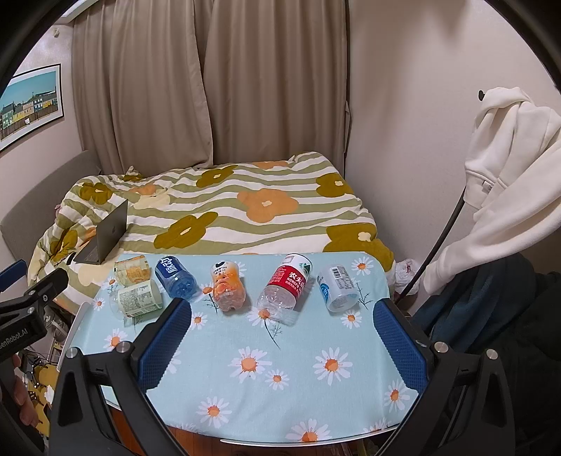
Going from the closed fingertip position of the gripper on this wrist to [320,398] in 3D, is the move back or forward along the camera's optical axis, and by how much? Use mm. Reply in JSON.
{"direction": "forward", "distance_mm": 129}

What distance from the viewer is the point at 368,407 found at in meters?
0.235

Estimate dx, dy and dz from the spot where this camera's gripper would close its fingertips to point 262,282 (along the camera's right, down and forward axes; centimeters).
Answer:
(-3.9, 5.3, 31.6)

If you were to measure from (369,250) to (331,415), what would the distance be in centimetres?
47.3

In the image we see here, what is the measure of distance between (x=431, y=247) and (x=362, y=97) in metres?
0.960

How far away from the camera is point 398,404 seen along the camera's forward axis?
22.6cm

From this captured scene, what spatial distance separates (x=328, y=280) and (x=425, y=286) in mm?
174

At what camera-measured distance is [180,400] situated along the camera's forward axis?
24.3 centimetres

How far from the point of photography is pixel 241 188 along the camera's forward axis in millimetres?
1077

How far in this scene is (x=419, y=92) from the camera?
1.852ft

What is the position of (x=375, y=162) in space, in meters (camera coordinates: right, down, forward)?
(0.520, -0.419, 1.052)

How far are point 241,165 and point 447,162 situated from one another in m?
1.165

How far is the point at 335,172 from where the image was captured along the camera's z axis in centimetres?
121.4

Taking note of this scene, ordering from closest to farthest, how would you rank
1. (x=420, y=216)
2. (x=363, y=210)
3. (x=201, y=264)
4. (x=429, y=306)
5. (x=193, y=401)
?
(x=193, y=401)
(x=429, y=306)
(x=201, y=264)
(x=420, y=216)
(x=363, y=210)

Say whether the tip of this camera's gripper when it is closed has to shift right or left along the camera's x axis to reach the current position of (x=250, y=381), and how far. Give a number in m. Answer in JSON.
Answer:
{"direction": "left", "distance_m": 0.048}

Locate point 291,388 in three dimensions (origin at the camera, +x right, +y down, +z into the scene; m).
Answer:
(0.017, 0.230, 0.275)

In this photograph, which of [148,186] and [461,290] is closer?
[461,290]

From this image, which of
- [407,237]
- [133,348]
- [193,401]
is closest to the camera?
[133,348]

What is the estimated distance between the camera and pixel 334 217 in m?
0.849

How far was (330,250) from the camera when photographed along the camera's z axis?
2.072 ft

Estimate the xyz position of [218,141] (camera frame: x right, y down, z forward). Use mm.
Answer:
(-451, -702, 1397)

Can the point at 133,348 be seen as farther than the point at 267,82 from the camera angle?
No

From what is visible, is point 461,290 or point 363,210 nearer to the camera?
point 461,290

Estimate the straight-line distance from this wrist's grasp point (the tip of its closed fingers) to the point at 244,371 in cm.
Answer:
25.0

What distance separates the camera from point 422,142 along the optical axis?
0.642 metres

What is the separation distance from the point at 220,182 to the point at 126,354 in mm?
1202
